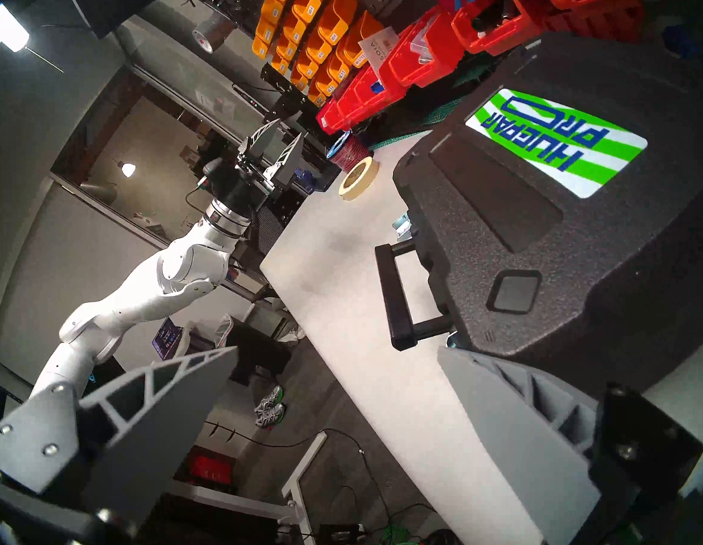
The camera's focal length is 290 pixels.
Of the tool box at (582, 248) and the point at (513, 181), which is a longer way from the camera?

That's the point at (513, 181).

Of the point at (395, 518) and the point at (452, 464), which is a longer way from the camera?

That's the point at (395, 518).

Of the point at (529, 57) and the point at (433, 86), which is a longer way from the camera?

That's the point at (433, 86).

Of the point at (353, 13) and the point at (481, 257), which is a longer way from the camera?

That's the point at (353, 13).

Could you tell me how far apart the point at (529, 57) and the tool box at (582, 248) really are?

approx 8.1 inches

